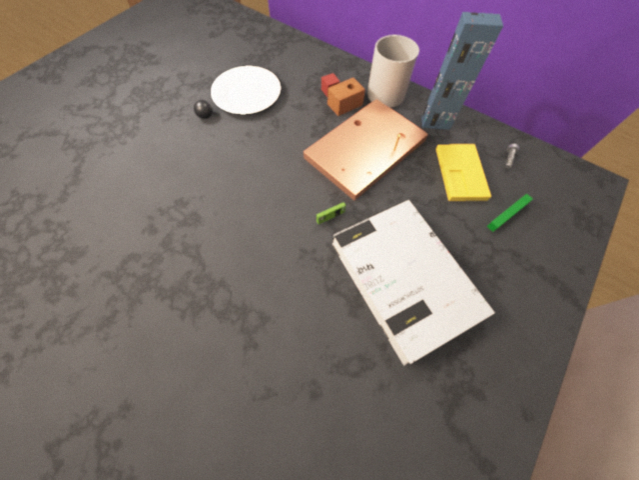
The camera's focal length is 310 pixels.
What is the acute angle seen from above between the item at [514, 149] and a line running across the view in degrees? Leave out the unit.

63

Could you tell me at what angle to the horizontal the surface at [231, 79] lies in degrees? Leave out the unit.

23

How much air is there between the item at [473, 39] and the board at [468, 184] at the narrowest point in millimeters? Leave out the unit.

49

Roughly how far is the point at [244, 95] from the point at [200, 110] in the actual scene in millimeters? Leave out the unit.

104

